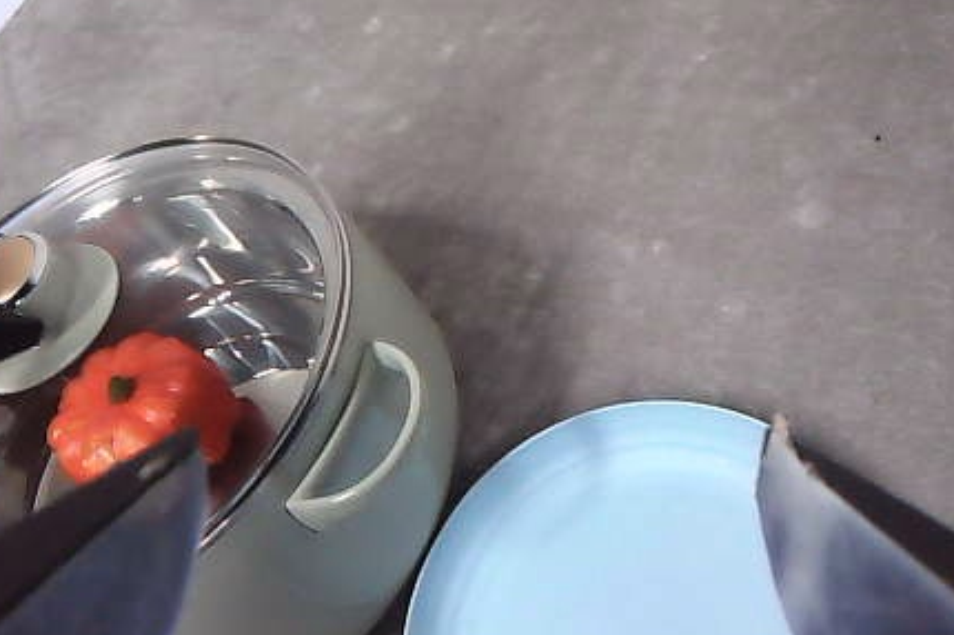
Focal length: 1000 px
Q1. In the approach direction, what's the distance between the fingertips and the plate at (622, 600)?
a. 0.349 m b. 0.221 m
A1. b

Q2. how far ahead along the gripper direction is the orange pumpkin
a. 0.396 m b. 0.267 m
A2. b

Q3. Robot, how far up or down in your own frame do you need to shift to line up with the plate?
a. 0.209 m up b. 0.209 m down
A3. b

